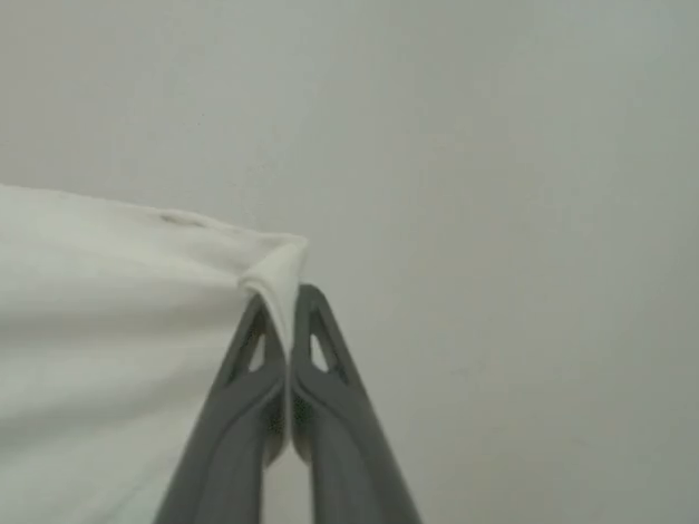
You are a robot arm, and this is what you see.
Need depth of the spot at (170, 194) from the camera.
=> The photo places the spot at (170, 194) at a depth of 0.329m.
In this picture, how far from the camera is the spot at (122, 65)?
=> The spot at (122, 65) sits 0.305m from the camera.
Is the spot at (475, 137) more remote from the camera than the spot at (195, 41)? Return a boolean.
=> True
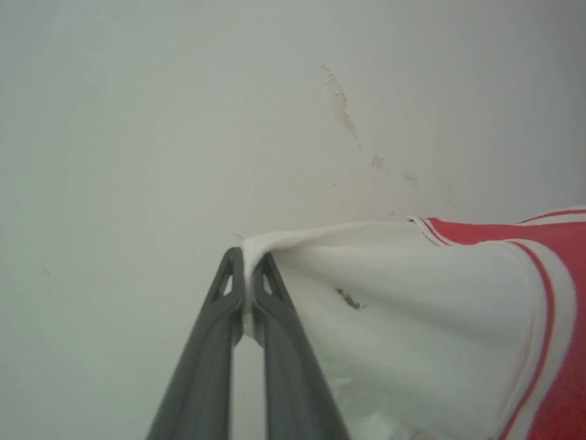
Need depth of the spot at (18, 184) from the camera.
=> The photo places the spot at (18, 184) at a depth of 0.282m.
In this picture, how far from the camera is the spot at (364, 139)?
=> The spot at (364, 139) sits 0.411m from the camera.
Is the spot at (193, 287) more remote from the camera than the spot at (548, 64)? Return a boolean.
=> False
